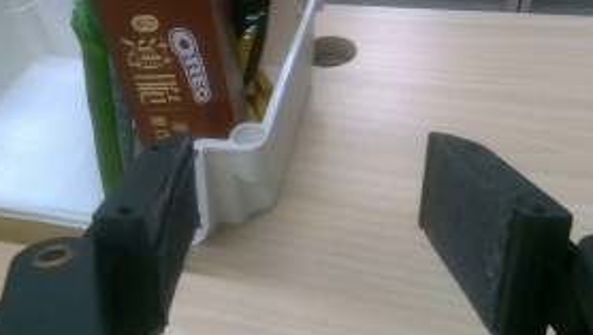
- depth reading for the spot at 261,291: 0.257 m.
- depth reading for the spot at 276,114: 0.235 m.
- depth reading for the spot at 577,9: 1.536 m.
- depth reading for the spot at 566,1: 1.574 m.
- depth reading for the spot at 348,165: 0.314 m.
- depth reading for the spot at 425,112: 0.345 m.
